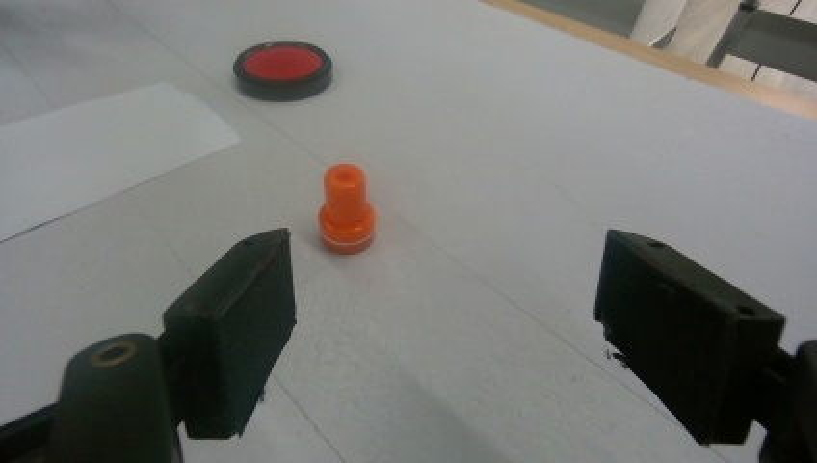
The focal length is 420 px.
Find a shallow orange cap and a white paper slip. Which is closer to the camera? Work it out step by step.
Shallow orange cap: at (347, 211), depth ~ 18.1 cm
White paper slip: at (83, 151), depth ~ 23.7 cm
Compare the depths: 18.1 < 23.7
Answer: shallow orange cap
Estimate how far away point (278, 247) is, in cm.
8.8
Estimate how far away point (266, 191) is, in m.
0.223
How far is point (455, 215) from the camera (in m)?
0.219
